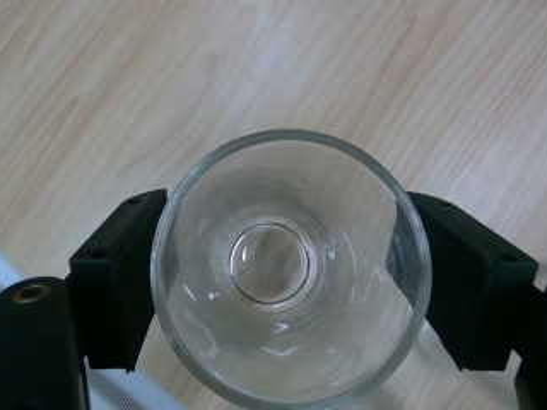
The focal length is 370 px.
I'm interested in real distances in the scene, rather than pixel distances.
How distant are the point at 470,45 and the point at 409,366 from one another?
0.196 meters

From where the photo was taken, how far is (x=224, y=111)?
23.4 centimetres

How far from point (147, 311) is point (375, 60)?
0.212 m

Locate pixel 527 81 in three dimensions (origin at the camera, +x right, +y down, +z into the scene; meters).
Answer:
(0.153, -0.075, 0.232)

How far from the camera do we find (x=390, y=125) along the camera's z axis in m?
0.230

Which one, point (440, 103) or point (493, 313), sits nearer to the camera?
point (493, 313)

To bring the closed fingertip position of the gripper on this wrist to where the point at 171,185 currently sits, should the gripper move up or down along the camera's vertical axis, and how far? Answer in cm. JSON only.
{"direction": "up", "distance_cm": 2.0}

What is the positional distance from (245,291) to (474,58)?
0.649 feet

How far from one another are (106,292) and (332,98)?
0.196 metres

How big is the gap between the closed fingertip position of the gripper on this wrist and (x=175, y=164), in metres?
0.136

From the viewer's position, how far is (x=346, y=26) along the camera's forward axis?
9.48 inches

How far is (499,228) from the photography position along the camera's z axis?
0.719ft

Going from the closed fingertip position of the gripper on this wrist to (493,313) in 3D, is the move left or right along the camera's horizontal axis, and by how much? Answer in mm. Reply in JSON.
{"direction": "right", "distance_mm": 41}

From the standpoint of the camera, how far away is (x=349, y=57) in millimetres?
238

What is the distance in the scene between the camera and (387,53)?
0.237 m

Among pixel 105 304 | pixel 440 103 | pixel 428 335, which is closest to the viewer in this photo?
pixel 105 304

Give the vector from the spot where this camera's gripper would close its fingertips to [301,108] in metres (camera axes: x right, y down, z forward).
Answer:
(0.015, -0.068, 0.119)

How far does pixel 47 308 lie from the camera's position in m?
0.062

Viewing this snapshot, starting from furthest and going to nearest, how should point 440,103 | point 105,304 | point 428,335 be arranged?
point 440,103 → point 428,335 → point 105,304

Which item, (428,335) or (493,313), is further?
(428,335)

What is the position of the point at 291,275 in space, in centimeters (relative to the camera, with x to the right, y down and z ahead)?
(0.9, 3.6, 19.2)

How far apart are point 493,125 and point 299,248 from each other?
0.464ft

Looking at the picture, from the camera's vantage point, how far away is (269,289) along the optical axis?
0.192 m

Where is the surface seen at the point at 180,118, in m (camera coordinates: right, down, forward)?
(-0.060, -0.055, 0.234)

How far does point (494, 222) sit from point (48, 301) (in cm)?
22.9

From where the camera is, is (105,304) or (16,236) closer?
(105,304)

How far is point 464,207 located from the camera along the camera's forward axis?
22.2 centimetres
